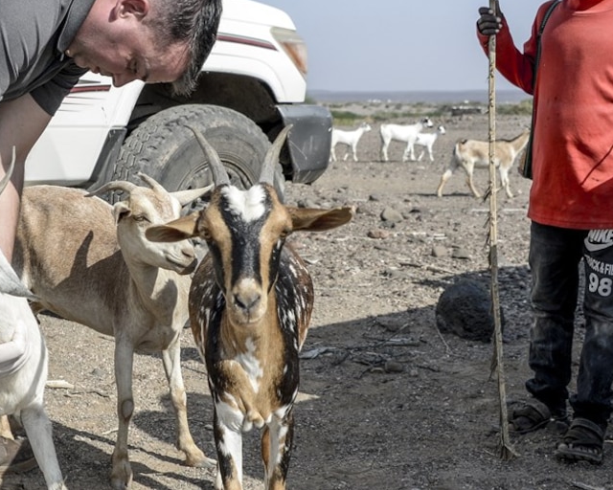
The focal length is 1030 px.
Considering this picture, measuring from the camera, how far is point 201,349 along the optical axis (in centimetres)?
442

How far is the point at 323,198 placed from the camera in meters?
13.1

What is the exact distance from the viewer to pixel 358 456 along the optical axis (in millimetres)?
5006

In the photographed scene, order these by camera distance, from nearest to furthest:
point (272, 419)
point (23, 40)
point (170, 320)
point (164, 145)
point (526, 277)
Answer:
point (23, 40) < point (272, 419) < point (170, 320) < point (164, 145) < point (526, 277)

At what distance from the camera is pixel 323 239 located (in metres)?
9.68

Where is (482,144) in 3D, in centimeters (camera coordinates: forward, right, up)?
(1566, 264, 151)

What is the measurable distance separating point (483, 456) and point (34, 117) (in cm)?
259

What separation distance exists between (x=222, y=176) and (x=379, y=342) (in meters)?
2.92

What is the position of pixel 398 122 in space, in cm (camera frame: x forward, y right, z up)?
(3576, 318, 420)

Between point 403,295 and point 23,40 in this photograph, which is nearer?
point 23,40

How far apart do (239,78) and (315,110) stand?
0.65 meters

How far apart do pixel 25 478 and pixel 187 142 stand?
9.28 ft

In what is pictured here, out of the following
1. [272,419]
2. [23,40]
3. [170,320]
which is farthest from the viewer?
[170,320]

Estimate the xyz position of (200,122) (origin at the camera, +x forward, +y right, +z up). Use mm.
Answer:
(7060, -723, 833)

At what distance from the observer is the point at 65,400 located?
5.75 m

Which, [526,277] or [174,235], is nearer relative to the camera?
[174,235]

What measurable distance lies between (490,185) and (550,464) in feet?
4.50

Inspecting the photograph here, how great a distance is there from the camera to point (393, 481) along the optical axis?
185 inches

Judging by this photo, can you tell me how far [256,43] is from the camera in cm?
752

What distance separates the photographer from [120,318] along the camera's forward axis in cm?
521

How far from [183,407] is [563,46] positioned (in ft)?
8.20

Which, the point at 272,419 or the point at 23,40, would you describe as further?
the point at 272,419

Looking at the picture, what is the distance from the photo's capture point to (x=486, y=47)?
518 cm
